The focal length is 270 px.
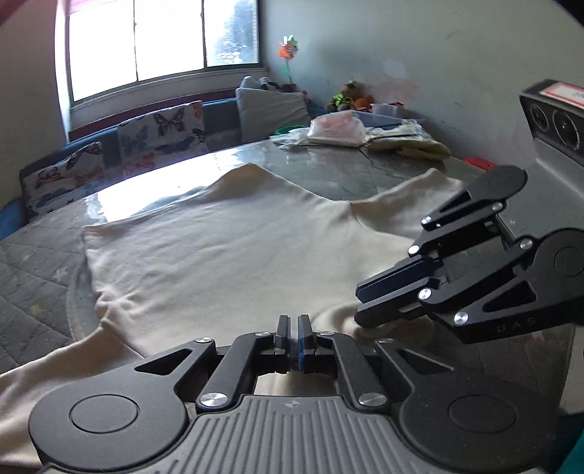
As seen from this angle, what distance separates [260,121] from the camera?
1836 millimetres

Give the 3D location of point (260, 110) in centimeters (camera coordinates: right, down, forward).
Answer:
(-25.5, -109.2, 183.0)

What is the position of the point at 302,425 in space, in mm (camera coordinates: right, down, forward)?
(2, 36, 49)

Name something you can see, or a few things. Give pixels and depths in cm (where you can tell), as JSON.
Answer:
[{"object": "butterfly-print sofa", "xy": [109, 153], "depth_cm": 138.0}, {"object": "glass-topped table", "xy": [328, 175]}, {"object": "quilted grey cover", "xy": [26, 291]}]

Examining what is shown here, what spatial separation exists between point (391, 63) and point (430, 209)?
183.7cm

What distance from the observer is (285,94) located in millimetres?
1953

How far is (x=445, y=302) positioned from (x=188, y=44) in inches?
121.98

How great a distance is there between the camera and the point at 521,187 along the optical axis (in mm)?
125

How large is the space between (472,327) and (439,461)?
82mm

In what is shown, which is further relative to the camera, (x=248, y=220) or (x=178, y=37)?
(x=178, y=37)

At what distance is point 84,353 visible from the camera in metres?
0.14

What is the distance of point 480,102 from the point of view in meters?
1.15

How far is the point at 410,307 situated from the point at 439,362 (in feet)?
0.21

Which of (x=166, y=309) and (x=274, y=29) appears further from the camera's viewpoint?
(x=274, y=29)

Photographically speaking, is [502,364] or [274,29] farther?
[274,29]

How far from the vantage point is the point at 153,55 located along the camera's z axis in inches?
72.74

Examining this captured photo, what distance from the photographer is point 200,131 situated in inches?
65.40

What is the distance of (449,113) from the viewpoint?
4.452 feet
